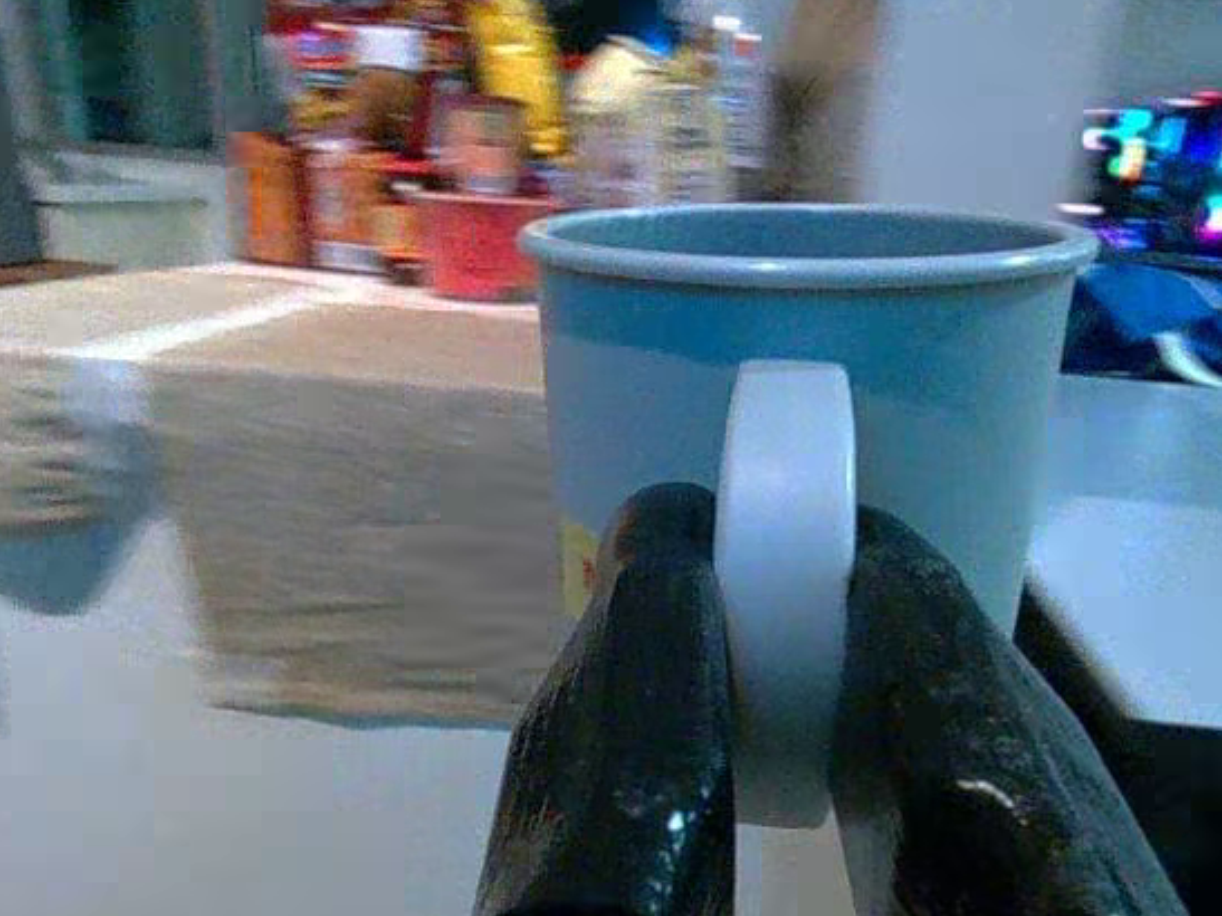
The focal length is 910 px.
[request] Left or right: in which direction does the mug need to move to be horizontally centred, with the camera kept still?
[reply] left
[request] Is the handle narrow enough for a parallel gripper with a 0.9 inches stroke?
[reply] yes
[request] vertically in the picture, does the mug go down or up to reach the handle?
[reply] down
